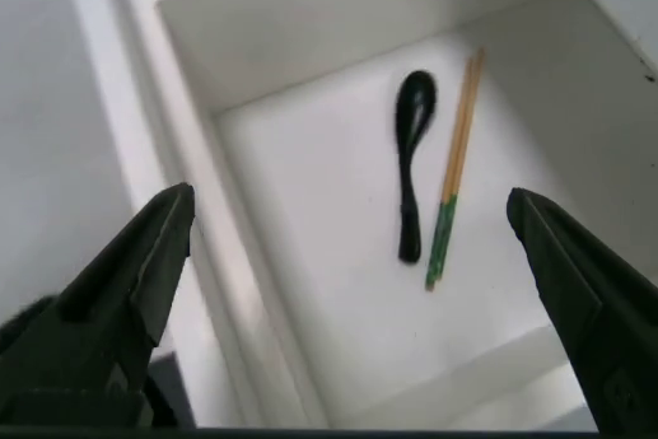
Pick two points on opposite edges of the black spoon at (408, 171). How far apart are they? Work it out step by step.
Actual size ≈ 17.0 cm
Endpoints: (400, 259), (419, 70)
Size in pixels = √((419 − 400)² + (259 − 70)²) = 190 px
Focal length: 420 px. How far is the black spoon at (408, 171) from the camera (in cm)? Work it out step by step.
Distance from the camera = focal length × actual size ÷ size in pixels = 420 × 17.0 ÷ 190 = 37.6 cm
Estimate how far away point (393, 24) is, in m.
0.372
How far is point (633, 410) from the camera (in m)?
0.075
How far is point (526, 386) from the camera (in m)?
0.184
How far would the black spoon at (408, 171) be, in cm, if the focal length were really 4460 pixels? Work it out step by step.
Distance from the camera = focal length × actual size ÷ size in pixels = 4460 × 17.0 ÷ 190 = 399.1 cm
